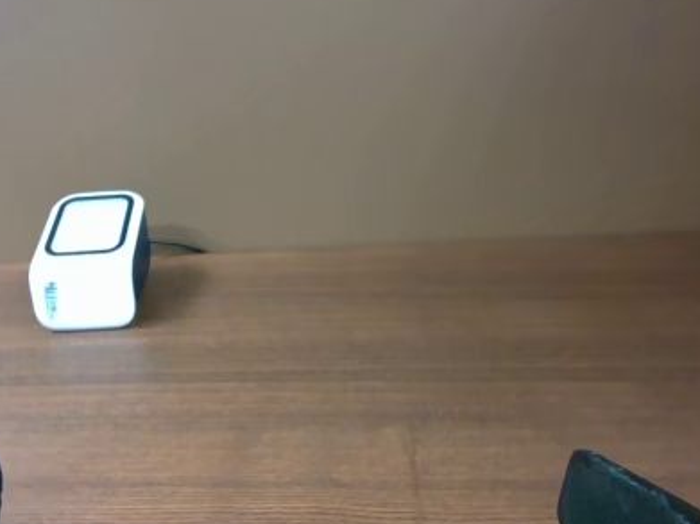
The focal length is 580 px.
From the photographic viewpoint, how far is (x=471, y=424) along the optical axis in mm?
386

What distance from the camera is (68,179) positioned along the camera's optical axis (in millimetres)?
588

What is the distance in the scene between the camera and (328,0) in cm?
54.1

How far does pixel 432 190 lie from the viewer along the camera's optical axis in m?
0.634

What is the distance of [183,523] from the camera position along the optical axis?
307 mm

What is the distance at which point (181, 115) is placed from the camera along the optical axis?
572 mm

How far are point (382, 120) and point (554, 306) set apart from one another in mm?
242

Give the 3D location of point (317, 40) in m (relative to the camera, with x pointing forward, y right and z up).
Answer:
(0.555, -0.032, 0.212)

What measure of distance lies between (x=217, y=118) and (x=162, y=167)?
79mm

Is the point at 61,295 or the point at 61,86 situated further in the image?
the point at 61,86

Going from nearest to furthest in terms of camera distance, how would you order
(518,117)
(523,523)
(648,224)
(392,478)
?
(523,523), (392,478), (518,117), (648,224)

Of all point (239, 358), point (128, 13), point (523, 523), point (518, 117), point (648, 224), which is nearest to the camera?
point (523, 523)

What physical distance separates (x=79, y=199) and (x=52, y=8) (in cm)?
18.1

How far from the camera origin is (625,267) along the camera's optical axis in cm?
59.8

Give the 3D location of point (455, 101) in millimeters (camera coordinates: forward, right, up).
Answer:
(595, 103, 160)

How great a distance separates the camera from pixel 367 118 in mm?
593

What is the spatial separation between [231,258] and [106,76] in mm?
223

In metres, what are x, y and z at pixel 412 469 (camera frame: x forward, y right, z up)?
(0.348, 0.036, -0.123)

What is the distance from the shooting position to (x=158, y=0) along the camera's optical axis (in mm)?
524

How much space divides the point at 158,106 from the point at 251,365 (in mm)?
290

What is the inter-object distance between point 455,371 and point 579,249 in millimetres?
272

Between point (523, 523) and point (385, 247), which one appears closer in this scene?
point (523, 523)

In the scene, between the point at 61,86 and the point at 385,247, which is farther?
the point at 385,247
